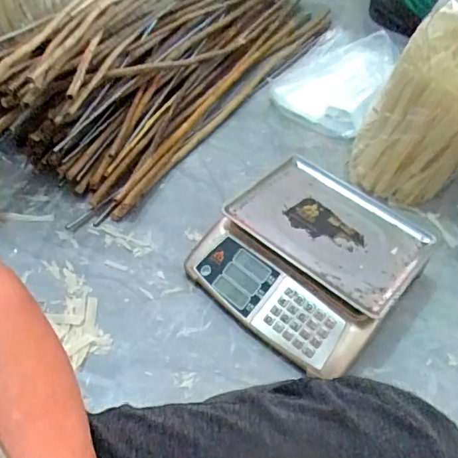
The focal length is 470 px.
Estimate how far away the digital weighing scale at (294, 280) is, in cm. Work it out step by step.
Opposite edges: (227, 204), (381, 322)
Physical span: about 36.5 cm
Span in the image = sqrt((381 - 227)^2 + (322 - 204)^2) = 194 px
Distance = focal length * physical span / span in the image = 470 * 36.5 / 194 = 88.4 cm
